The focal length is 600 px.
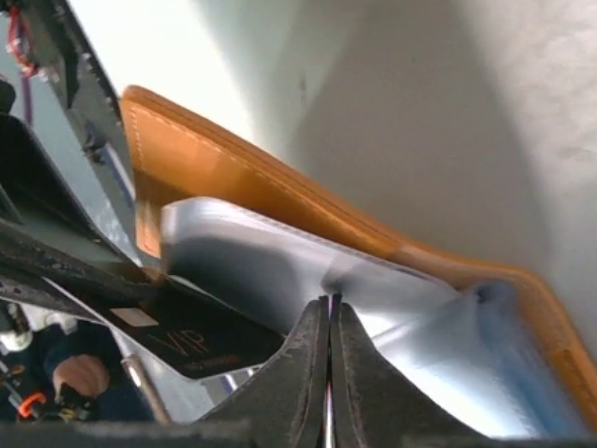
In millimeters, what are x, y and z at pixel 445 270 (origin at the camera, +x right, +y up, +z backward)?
(31, -10, -125)

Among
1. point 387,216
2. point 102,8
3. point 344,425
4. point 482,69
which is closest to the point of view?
point 344,425

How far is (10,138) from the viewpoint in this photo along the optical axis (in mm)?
186

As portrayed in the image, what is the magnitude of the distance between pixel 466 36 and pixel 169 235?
0.271 ft

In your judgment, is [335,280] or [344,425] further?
[335,280]

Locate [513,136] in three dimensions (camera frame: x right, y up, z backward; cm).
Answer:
(4.0, 1.6, -10.8)

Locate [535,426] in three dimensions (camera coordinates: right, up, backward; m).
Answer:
(0.046, -0.040, -0.112)

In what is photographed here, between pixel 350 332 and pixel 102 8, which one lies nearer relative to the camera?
pixel 350 332

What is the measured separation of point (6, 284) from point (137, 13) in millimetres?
148

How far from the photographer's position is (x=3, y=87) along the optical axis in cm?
18.8

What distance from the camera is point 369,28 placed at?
13.0 cm

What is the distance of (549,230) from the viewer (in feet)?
0.356

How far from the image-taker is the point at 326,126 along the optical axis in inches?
6.37

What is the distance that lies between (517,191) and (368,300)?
43mm

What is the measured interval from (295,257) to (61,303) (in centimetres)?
6.0

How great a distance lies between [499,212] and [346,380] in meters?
0.050

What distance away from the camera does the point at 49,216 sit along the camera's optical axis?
0.168 m

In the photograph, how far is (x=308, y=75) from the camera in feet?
0.522

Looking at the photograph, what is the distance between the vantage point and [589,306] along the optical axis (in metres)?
0.107

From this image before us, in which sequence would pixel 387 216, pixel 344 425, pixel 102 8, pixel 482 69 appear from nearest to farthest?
1. pixel 344 425
2. pixel 482 69
3. pixel 387 216
4. pixel 102 8

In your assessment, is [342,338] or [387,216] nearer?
[342,338]

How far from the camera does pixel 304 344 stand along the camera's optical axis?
109 mm
